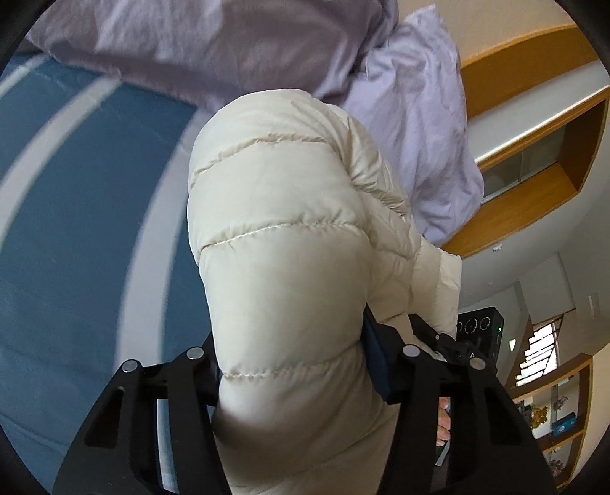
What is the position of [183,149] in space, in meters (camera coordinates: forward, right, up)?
(0.186, -0.115, 0.092)

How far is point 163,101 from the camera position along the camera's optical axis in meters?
0.183

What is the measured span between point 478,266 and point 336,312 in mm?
1957

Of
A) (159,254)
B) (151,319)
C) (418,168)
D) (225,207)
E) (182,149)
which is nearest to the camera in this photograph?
(225,207)

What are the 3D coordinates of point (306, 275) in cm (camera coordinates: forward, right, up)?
(8.9, 0.1, -1.1)

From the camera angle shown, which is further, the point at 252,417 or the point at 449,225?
the point at 449,225

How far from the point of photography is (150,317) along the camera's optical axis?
0.115 metres

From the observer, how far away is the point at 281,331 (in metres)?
0.081

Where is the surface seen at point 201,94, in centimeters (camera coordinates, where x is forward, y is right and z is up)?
(20.9, -12.0, 17.7)

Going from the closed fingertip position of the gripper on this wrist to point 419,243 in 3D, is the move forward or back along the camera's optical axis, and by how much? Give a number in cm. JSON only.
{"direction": "forward", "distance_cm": 5.7}

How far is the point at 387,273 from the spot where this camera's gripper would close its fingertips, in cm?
5.9

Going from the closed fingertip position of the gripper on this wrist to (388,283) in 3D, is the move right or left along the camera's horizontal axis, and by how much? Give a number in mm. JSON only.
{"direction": "right", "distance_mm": 56}

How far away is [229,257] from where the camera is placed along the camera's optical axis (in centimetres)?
8.6

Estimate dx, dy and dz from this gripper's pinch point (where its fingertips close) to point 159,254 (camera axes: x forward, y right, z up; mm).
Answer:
(7, -99, 29)

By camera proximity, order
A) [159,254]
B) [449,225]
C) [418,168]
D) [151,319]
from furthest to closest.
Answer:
[449,225] > [418,168] > [159,254] > [151,319]

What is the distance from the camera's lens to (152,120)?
0.165 meters

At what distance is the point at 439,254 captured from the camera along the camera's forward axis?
216mm

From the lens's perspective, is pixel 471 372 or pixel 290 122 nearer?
pixel 471 372

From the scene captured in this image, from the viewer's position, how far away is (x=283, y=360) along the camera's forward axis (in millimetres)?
78

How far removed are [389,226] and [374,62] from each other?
0.285m

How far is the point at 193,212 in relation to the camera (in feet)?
0.332

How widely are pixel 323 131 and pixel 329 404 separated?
0.445 ft

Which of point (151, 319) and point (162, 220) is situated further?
point (162, 220)

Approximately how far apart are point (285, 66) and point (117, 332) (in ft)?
0.962

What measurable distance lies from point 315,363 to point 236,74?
0.854 feet

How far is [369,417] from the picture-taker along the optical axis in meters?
0.089
